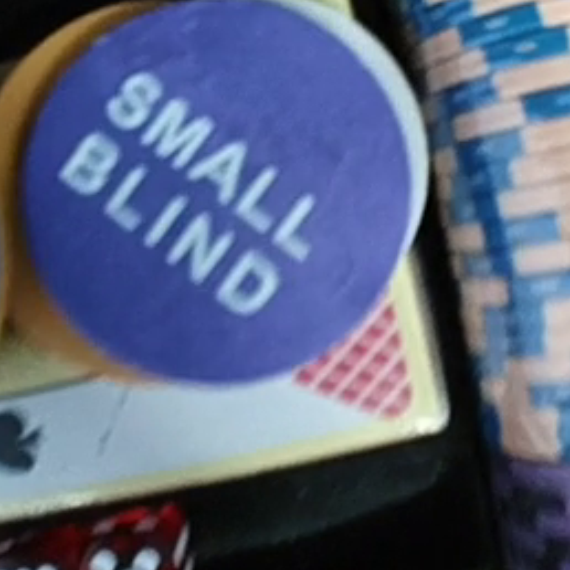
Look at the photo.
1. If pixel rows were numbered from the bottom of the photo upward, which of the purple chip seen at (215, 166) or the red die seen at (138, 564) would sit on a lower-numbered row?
The red die
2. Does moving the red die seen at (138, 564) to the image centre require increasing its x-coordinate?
Yes
